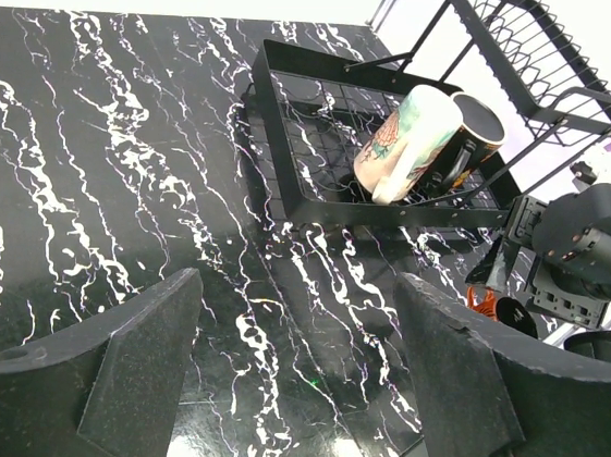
nearest pick (the black cup @ column 479, row 131, point column 304, row 444): Point column 304, row 444
point column 108, row 411 distance to camera: 8.2 cm
point column 547, row 60 camera distance: 72.2 cm
